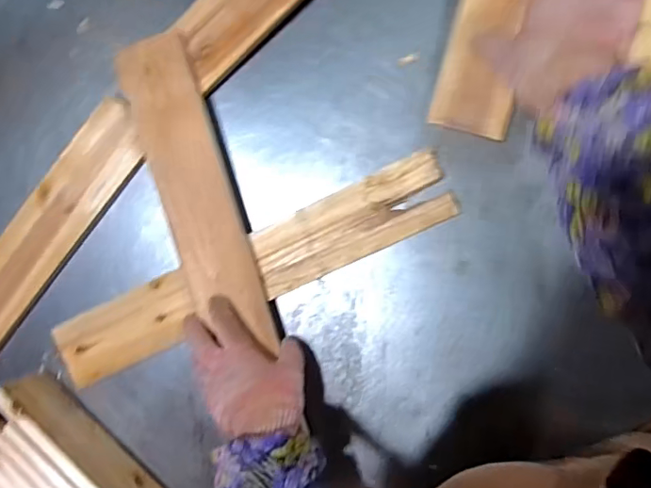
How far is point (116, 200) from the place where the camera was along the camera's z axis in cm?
61.6

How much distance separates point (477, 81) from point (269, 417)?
40.0 centimetres

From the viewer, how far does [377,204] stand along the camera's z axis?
57.1 cm

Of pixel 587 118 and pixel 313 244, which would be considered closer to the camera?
pixel 587 118

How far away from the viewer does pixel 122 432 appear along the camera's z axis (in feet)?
2.051

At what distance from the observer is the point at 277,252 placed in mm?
585

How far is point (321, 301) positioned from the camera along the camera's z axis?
591 millimetres

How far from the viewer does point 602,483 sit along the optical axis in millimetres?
275

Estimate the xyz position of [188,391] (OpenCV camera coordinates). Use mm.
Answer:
(-159, 171, 610)

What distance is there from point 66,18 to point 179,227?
0.286 meters

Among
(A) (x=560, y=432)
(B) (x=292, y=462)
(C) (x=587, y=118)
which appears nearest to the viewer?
(C) (x=587, y=118)

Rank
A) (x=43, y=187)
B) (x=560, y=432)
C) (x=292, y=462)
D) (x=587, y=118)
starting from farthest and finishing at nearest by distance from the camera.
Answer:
(x=43, y=187) → (x=560, y=432) → (x=292, y=462) → (x=587, y=118)

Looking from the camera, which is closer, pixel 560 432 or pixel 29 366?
pixel 560 432

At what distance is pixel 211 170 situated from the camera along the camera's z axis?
1.875 feet

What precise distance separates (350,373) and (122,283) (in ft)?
0.957

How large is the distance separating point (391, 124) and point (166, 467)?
18.78 inches

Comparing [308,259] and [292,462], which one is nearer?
[292,462]

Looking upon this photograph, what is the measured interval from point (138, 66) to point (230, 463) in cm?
42.0

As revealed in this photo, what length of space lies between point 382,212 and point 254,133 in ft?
0.569

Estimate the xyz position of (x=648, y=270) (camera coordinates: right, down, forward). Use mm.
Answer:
(222, 18, 360)

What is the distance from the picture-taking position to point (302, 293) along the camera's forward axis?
0.591 m

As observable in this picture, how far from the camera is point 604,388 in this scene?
1.735 feet

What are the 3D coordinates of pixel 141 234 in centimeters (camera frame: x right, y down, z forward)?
(-21.5, -1.2, 61.4)
